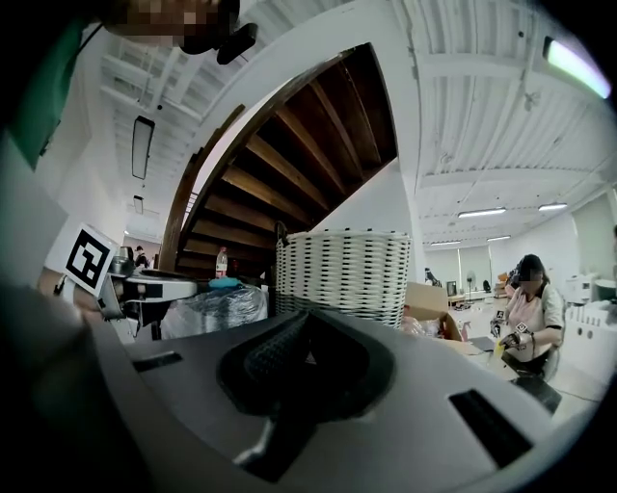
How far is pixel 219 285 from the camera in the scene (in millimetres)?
697

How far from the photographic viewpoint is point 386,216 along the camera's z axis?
5.029 feet

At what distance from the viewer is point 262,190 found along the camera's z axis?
48.26 inches

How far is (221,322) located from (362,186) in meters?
1.872

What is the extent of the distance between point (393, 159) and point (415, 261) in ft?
4.048

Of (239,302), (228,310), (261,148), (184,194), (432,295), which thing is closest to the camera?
(228,310)

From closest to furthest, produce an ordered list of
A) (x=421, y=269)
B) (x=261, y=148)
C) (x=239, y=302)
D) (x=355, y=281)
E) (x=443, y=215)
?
(x=355, y=281) → (x=239, y=302) → (x=261, y=148) → (x=421, y=269) → (x=443, y=215)

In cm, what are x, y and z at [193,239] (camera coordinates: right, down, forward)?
(-119.3, -3.0, 125.8)

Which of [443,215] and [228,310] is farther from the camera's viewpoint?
[443,215]

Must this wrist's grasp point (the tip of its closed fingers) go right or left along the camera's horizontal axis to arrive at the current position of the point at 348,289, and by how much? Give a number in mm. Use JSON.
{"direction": "right", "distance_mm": 75}

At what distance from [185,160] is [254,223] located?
1449mm

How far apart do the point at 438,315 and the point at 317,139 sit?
6.094 feet

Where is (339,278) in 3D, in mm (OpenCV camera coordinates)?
(53, 65, 253)

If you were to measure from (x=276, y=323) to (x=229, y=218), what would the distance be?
1394 mm

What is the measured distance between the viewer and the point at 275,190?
1.350 meters

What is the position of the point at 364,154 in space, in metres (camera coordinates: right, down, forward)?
(0.601, -0.966, 1.408)

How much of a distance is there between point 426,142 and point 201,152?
2.384 meters

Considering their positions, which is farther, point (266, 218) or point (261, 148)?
point (266, 218)

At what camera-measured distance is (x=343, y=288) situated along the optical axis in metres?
0.251

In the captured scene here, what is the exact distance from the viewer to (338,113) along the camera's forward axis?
96.9cm

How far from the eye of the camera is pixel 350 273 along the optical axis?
24.7 cm

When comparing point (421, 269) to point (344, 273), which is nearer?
point (344, 273)

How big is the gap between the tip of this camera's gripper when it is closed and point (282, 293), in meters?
0.245

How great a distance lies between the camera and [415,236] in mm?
1439

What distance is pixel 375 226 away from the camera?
5.144 feet

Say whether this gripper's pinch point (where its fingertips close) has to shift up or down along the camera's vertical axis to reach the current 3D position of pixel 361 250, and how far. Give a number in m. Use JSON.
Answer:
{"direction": "up", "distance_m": 0.038}

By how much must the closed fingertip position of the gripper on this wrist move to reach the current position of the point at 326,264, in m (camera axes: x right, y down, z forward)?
(0.037, -0.013, 0.156)
